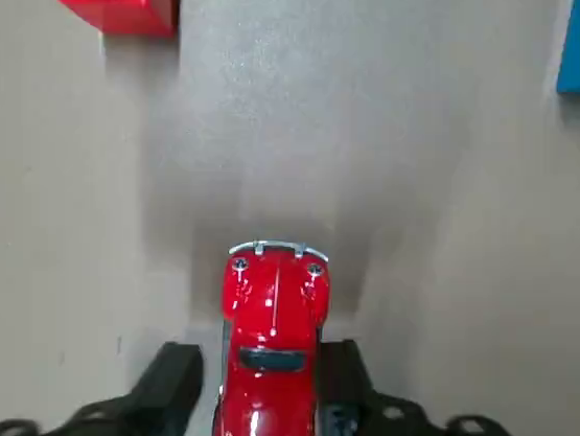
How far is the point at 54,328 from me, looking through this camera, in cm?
about 18.8 centimetres
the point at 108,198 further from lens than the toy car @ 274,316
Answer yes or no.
yes
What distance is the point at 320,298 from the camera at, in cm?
about 15.9 centimetres
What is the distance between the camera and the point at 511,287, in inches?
about 7.6 inches
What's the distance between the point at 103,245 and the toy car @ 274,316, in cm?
about 8.9 centimetres
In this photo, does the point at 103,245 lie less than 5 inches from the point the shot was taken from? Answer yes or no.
no
